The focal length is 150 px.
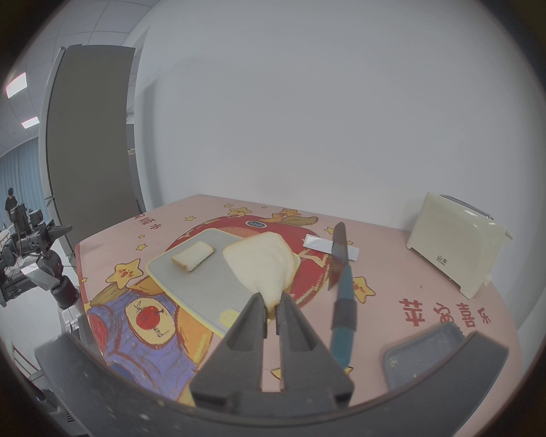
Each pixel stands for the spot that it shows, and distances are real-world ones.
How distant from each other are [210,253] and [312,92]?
0.56 metres

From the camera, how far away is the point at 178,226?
1.340 ft

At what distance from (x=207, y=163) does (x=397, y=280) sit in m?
0.82

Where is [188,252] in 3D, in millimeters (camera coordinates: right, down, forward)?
(-177, 70, 280)

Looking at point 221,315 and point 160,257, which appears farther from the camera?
point 160,257

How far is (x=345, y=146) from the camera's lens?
16.01 inches

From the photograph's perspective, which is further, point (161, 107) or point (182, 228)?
point (161, 107)

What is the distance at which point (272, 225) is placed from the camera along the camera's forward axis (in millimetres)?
439

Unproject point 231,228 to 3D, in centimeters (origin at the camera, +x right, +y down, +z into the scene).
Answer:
(-11.9, 2.9, 41.0)

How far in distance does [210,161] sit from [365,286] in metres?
0.75

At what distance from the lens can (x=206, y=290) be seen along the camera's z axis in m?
0.21

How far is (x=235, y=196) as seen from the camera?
2.151 ft

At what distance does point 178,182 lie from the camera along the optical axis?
0.82m

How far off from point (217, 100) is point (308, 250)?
0.72m

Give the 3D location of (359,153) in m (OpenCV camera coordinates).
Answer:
(0.267, -0.203, 0.395)

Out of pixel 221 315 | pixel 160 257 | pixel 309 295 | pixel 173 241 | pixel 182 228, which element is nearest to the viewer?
pixel 221 315

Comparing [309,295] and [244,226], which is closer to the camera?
[309,295]

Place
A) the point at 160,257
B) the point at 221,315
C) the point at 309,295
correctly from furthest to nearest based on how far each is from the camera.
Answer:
the point at 160,257 → the point at 309,295 → the point at 221,315

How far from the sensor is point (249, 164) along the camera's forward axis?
0.57m

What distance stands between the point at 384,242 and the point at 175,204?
31.87 inches

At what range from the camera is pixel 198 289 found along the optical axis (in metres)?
0.21

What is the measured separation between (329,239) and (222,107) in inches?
26.58

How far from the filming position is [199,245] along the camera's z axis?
0.30m
